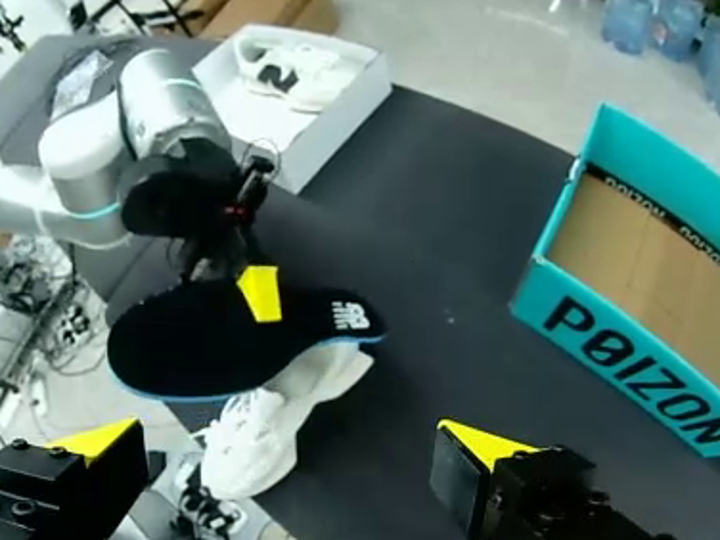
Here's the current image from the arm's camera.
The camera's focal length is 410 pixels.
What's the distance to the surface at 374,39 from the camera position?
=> 207.4cm
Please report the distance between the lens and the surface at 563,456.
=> 8.2cm
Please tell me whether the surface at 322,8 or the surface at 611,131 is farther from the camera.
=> the surface at 322,8
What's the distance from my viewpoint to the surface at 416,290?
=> 55.9cm
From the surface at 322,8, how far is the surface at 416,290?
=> 209.7cm
